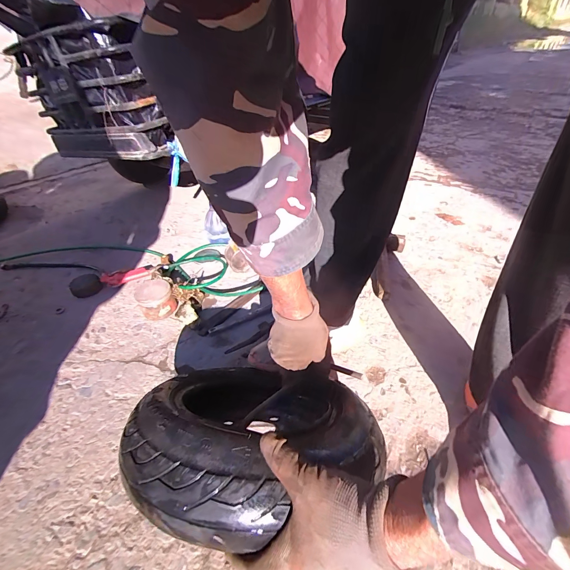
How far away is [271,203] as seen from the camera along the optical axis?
0.315m

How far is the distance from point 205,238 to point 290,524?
0.956m

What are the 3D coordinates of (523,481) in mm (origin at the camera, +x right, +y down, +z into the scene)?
(124, 102, 161)

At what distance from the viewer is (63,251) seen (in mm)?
1019

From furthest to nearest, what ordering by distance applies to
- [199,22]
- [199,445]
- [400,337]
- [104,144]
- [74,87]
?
[104,144] → [74,87] → [400,337] → [199,445] → [199,22]

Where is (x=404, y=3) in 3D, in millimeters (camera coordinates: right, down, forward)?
(136, -320, 353)

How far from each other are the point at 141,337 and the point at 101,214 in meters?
0.753

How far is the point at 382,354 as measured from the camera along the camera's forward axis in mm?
674

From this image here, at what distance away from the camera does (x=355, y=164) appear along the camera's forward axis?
0.455 meters

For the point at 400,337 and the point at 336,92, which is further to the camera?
the point at 400,337

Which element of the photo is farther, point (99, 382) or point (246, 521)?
point (99, 382)

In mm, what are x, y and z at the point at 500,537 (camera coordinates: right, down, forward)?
(115, 135, 166)

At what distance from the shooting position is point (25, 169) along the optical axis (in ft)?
4.811

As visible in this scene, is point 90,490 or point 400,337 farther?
point 400,337

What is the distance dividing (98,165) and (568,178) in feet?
5.929

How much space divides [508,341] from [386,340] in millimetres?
282

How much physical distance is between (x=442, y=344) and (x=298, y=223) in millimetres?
520

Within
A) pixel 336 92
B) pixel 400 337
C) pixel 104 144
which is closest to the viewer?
pixel 336 92

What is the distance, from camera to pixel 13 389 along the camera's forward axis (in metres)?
0.632

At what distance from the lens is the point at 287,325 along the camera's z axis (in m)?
0.441

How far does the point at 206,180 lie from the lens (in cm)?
29.7

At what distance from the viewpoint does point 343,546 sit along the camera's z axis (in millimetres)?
228

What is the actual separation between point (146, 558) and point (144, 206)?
1.227 metres
